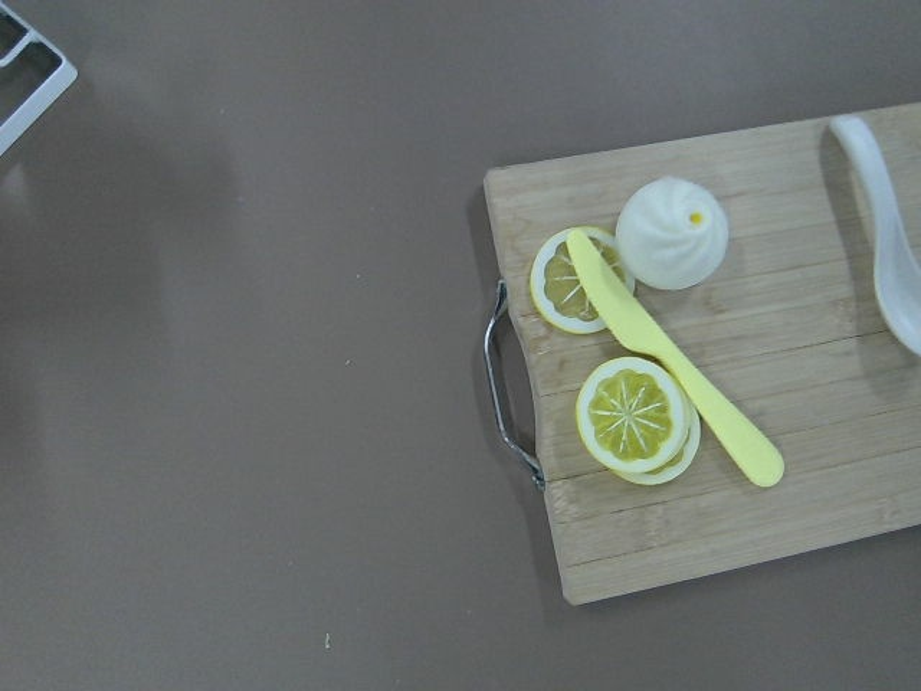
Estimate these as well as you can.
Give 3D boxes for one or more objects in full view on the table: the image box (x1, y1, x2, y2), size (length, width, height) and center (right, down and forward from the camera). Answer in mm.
- white plastic object: [616, 176, 728, 289], [56, 52, 53], [108, -56, 365] mm

